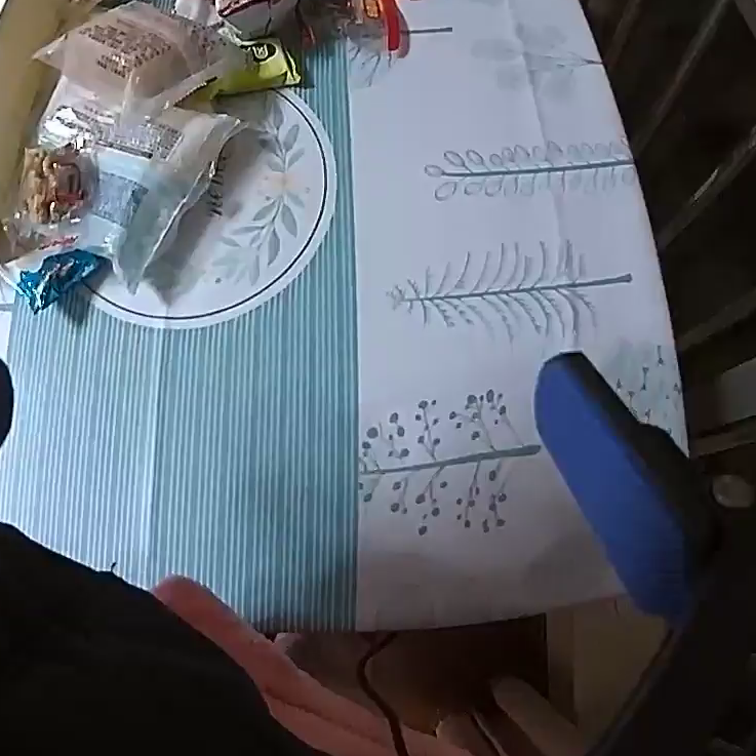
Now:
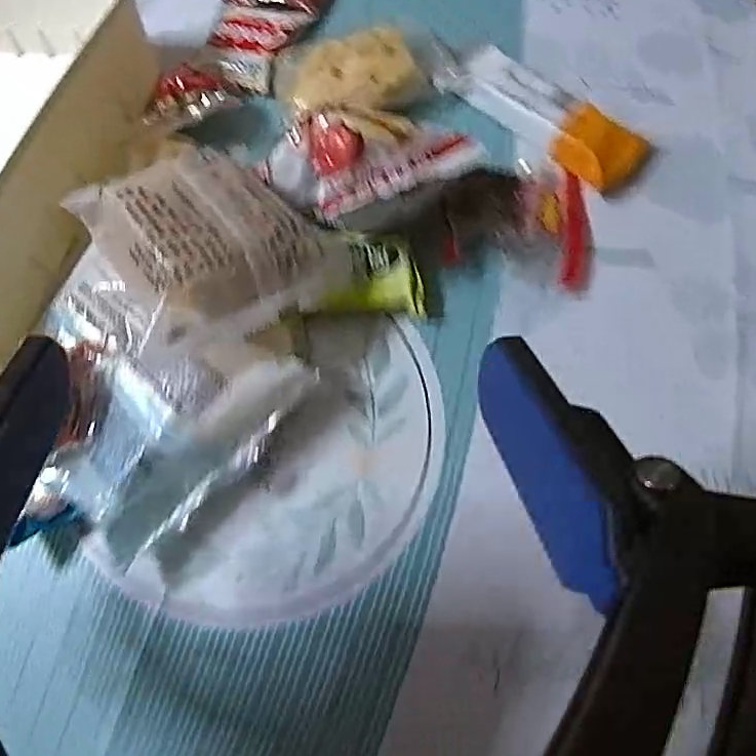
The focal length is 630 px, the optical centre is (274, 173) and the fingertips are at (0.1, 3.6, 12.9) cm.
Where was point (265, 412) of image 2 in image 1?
[210, 148]
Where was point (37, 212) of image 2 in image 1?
[12, 74]
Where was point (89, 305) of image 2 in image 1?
[68, 117]
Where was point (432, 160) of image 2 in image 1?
out of view
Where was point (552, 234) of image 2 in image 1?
[377, 21]
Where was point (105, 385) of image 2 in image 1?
[91, 163]
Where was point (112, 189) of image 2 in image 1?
[74, 32]
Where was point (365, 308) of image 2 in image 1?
[257, 86]
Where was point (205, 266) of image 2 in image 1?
[154, 55]
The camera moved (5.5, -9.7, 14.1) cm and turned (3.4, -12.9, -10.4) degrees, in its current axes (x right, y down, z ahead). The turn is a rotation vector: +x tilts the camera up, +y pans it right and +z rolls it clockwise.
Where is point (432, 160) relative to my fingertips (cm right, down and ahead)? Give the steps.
Same point in image 1: out of view, so can't triangulate
Depth by eye: about 30.1 cm
Right of the camera: about 7.7 cm
Down from the camera: about -0.6 cm
From the fingertips = (right, down, depth) - fingertips = (7.7, -0.6, 30.1) - (0.1, 3.6, 12.9) = (7.6, -4.2, 17.2) cm
Would the fingertips close on that exact spot? no
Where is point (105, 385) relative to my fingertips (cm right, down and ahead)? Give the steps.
Same point in image 1: (91, 163)
Lens distortion: too large to triangulate
Depth by eye: about 28.4 cm
Right of the camera: about -8.2 cm
Down from the camera: about 10.2 cm
From the fingertips = (right, down, depth) - fingertips = (-8.2, 10.2, 28.4) - (0.1, 3.6, 12.9) = (-8.3, 6.6, 15.5) cm
Would the fingertips close on that exact spot? no
